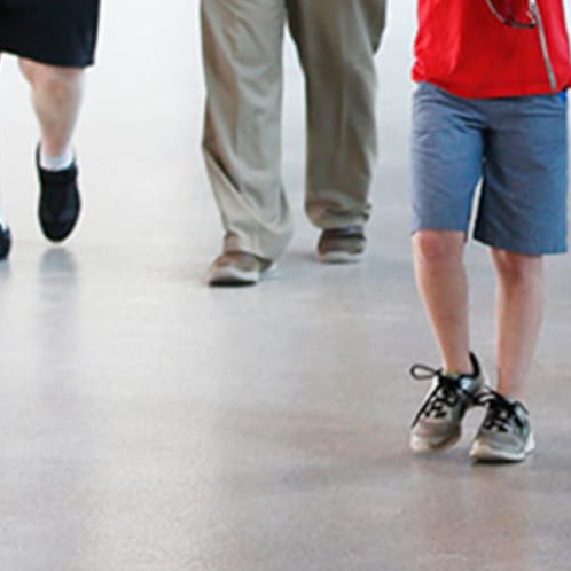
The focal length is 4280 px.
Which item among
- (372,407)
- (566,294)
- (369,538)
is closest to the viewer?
(369,538)

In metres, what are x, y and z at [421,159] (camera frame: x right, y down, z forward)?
(0.24, -0.23, 7.72)

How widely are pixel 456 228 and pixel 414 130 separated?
22 centimetres

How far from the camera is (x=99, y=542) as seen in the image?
7.05 m

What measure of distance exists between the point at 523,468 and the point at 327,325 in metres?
1.81

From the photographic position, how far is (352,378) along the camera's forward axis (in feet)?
28.7

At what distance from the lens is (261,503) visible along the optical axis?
7.40 meters

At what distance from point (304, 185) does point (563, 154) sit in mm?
3762

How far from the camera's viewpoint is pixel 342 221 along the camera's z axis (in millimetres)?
10617

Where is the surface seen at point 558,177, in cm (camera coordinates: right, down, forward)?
(50, -20, 777)

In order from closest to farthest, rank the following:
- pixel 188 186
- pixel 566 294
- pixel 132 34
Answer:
pixel 566 294, pixel 188 186, pixel 132 34

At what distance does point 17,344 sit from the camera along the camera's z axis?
917cm

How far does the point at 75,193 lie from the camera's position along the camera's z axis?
10767 mm

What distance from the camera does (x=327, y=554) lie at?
6944 millimetres

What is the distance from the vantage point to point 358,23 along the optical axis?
1052cm

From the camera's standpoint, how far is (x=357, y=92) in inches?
417

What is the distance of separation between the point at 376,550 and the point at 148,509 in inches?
21.0

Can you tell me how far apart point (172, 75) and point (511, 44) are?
744 centimetres

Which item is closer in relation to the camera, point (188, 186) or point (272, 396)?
point (272, 396)

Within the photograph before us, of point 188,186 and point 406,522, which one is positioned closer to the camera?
point 406,522

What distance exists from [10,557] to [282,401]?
161 centimetres

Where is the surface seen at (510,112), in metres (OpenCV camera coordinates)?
(0.41, -0.31, 7.71)

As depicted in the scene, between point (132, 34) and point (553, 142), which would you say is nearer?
point (553, 142)
